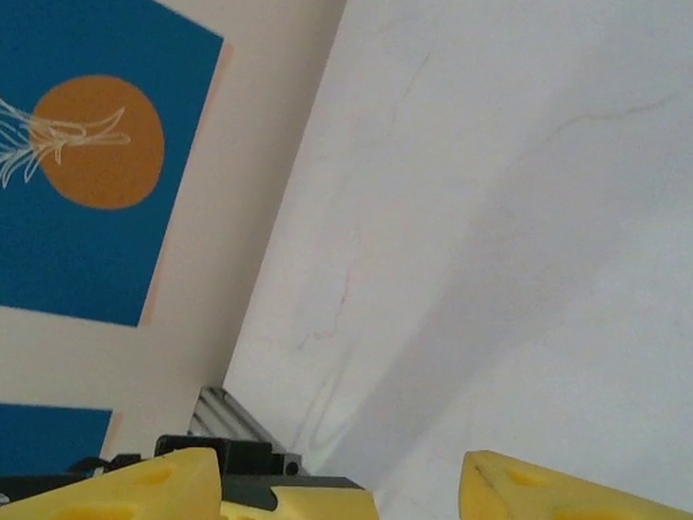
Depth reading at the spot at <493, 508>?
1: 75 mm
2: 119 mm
1

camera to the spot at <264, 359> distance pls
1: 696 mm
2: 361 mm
1

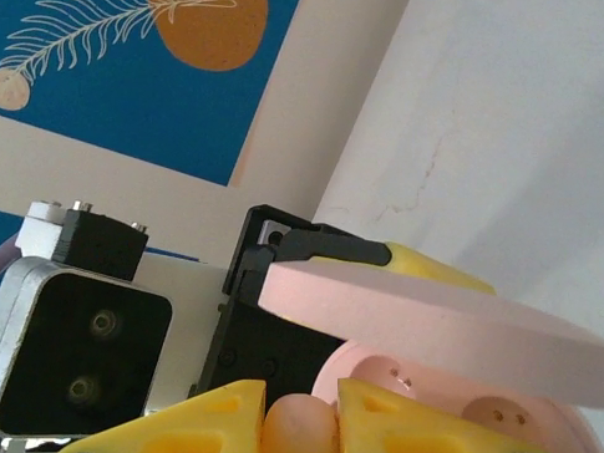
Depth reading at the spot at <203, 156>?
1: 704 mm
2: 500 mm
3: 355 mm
1

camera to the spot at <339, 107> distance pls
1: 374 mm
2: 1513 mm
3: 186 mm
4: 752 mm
4

